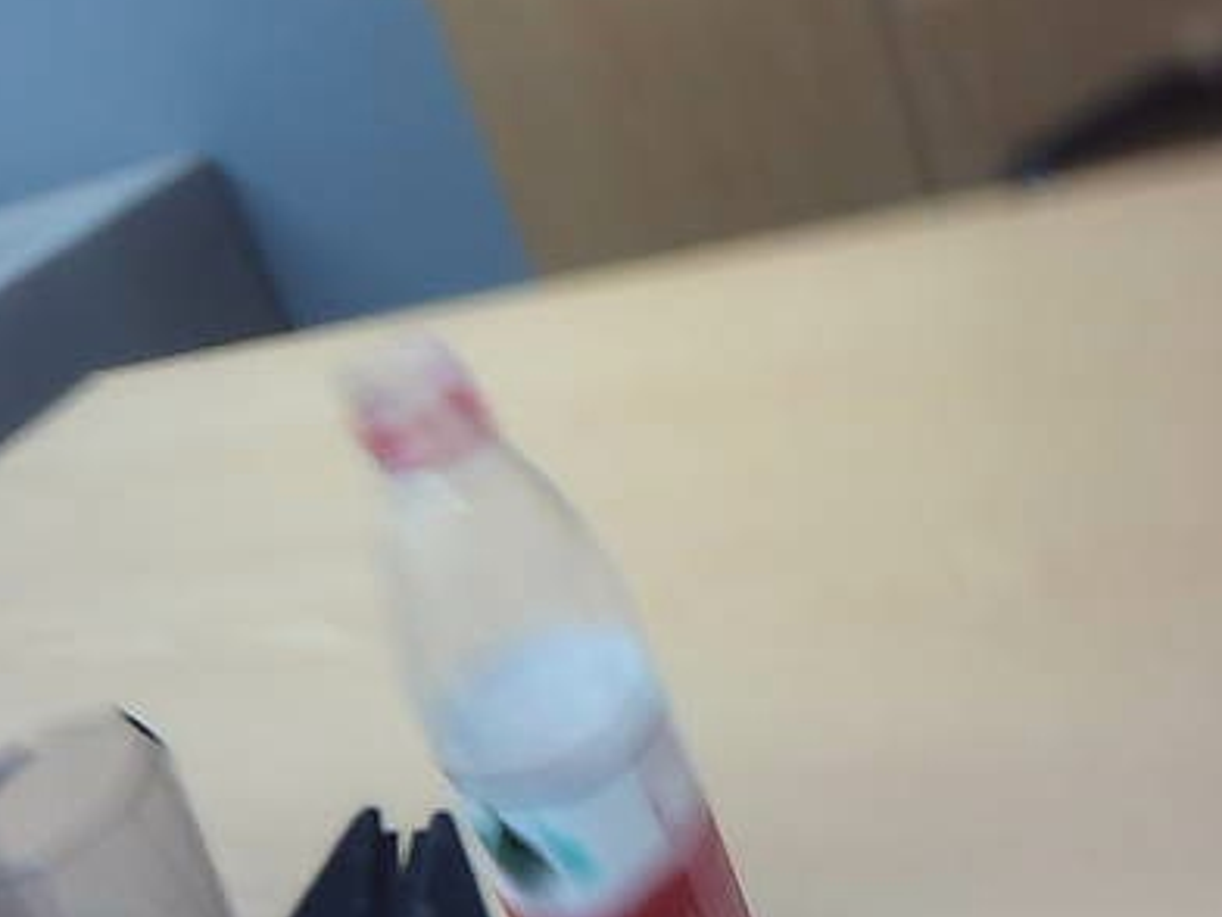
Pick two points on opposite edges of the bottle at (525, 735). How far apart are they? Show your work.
Real size ≈ 6.0 cm
Edge pixels: (440, 769), (658, 683)
Size in pixels = sqrt((658 - 440)^2 + (769 - 683)^2) = 234 px
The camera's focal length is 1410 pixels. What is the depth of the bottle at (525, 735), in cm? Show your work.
Depth = focal length * real size / size in pixels = 1410 * 6.0 / 234 = 36.2 cm
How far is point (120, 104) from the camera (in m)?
2.551
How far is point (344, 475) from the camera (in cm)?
89.6
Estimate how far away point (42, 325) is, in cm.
212.8
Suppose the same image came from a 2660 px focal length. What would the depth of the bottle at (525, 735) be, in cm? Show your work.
Depth = focal length * real size / size in pixels = 2660 * 6.0 / 234 = 68.2 cm
